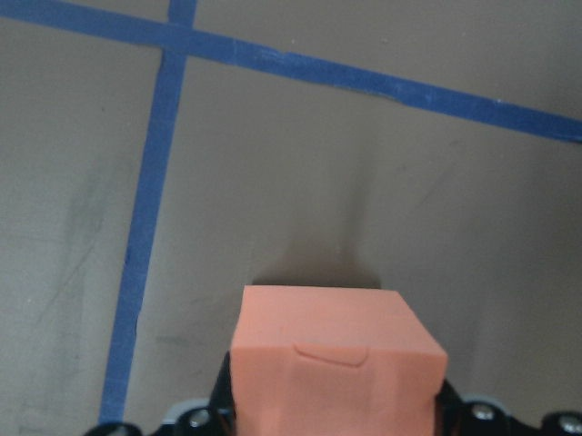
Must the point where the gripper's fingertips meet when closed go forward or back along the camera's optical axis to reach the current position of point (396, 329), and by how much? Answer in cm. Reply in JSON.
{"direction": "back", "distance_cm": 2.4}

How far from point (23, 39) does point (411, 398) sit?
0.19 metres

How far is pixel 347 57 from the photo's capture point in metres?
0.17

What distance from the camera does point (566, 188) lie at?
0.18 m

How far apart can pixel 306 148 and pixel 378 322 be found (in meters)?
0.07

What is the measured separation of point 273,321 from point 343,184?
6.5 cm

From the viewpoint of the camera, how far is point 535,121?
0.565 feet

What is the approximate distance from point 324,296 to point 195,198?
0.06 metres

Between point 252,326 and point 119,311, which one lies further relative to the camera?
point 119,311

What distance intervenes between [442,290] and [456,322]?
16 mm

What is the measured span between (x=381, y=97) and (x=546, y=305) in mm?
115

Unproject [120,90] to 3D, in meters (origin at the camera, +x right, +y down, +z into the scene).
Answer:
(-0.067, -0.050, 0.164)

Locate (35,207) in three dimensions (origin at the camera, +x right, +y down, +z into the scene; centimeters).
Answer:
(-10.2, -0.5, 16.8)

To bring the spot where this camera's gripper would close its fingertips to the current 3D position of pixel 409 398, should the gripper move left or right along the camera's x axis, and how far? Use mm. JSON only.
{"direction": "right", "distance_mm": 21}

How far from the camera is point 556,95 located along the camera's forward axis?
17.1 centimetres

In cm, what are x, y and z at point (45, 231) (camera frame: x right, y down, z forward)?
(-9.9, 0.5, 16.9)

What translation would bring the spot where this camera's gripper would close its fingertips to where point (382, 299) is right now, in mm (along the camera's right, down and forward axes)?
(23, -27, 4)

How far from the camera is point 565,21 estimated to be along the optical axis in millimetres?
167

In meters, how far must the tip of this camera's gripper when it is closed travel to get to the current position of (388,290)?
0.04

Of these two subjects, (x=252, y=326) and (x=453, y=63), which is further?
(x=453, y=63)

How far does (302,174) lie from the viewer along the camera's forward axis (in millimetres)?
171

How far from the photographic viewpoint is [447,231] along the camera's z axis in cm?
17.6

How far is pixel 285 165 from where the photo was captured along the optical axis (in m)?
0.17

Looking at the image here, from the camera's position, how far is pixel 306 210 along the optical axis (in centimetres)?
17.3
